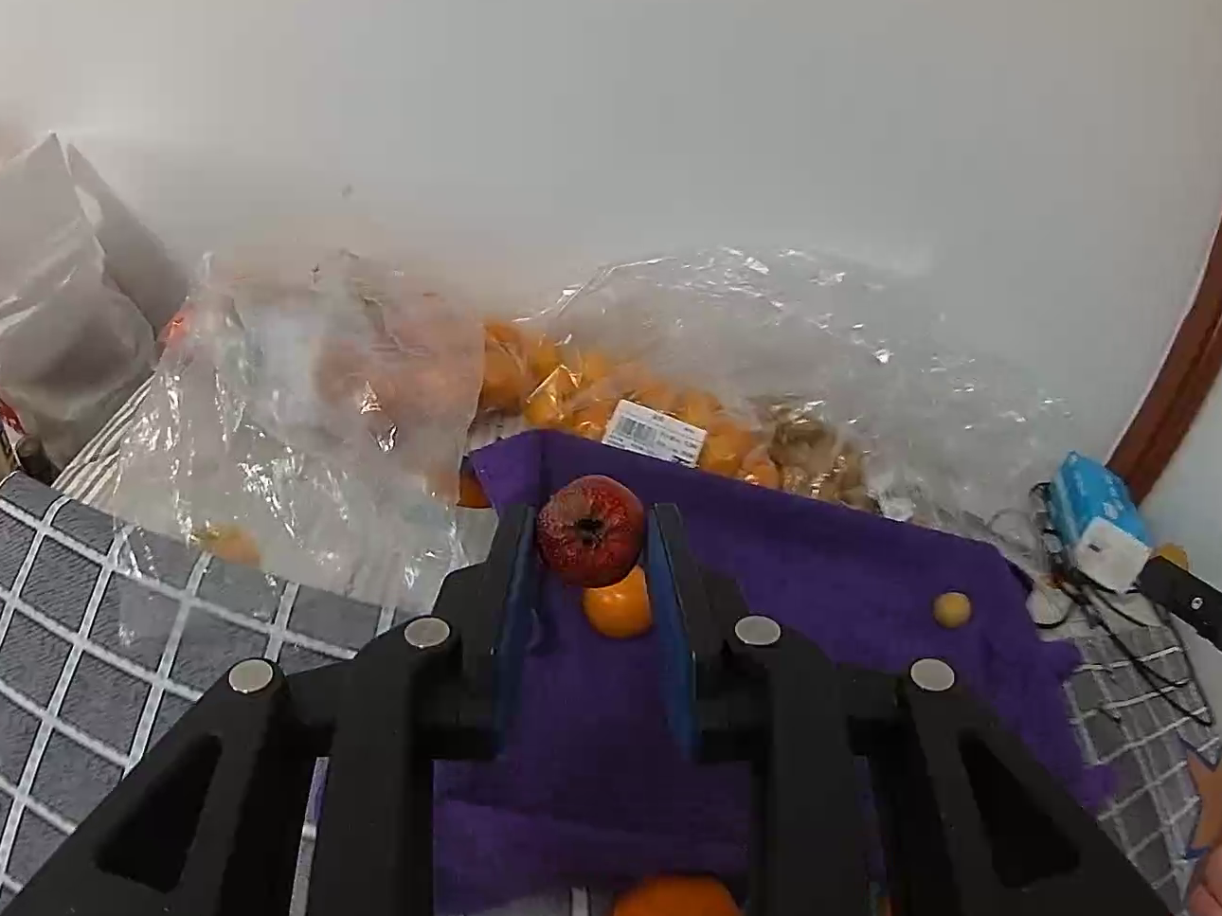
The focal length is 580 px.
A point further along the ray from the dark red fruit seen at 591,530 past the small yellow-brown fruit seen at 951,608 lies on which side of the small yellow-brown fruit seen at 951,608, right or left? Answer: right
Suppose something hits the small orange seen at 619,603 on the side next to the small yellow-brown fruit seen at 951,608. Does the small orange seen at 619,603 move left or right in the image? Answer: left
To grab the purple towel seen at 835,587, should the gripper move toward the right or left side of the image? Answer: right
